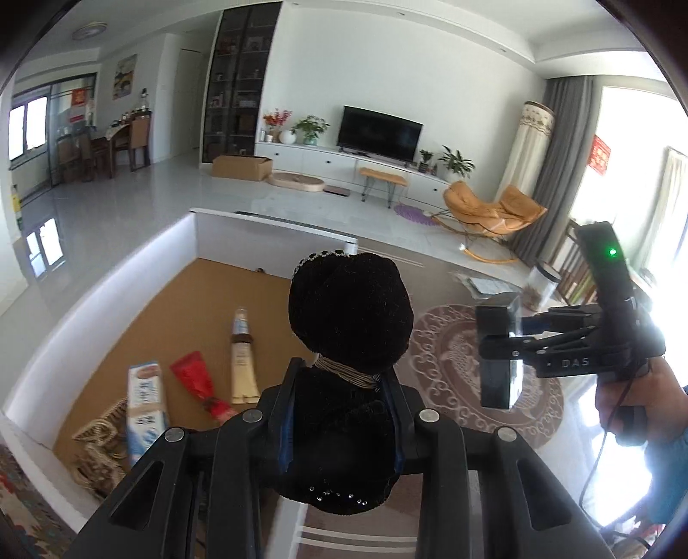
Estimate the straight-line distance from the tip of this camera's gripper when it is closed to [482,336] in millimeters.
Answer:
149

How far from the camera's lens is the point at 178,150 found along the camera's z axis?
332.6 cm

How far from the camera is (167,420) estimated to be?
8.57 inches

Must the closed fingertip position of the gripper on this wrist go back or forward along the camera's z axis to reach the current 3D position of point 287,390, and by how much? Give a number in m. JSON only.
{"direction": "back", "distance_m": 0.032}

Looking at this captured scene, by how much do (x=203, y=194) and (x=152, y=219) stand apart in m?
0.64

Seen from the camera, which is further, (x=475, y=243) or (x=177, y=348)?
(x=475, y=243)

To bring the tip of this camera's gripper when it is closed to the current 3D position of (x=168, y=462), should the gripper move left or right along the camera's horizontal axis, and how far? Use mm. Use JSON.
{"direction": "left", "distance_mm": 50}

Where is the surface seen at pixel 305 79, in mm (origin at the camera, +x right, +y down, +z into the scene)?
(-357, -2466, 2215)

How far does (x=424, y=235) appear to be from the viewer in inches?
84.32

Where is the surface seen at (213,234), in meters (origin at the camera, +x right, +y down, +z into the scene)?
(-0.235, -0.121, 0.454)

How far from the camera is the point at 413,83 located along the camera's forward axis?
2.09 metres

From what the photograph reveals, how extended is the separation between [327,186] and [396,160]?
838 mm

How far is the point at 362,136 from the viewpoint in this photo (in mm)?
2520

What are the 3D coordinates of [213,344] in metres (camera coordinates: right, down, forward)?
(-0.172, 0.065, 0.337)

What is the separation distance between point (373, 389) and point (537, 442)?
0.39 metres

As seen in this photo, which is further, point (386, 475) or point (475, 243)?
point (475, 243)

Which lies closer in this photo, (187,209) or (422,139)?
(187,209)

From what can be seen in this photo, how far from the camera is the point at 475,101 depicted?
2.03 meters

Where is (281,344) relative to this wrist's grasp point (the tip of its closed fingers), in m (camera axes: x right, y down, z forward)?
(-0.079, 0.031, 0.235)

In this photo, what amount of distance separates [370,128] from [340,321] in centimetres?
301.2

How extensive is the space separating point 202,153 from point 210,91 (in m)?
0.87

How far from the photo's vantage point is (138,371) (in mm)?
240

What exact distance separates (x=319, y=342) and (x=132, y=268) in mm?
346

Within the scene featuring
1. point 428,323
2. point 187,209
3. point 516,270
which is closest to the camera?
point 428,323

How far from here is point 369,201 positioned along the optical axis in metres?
2.56

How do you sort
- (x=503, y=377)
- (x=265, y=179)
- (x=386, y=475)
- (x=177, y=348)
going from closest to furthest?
1. (x=386, y=475)
2. (x=503, y=377)
3. (x=177, y=348)
4. (x=265, y=179)

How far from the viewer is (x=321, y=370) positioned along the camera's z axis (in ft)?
0.37
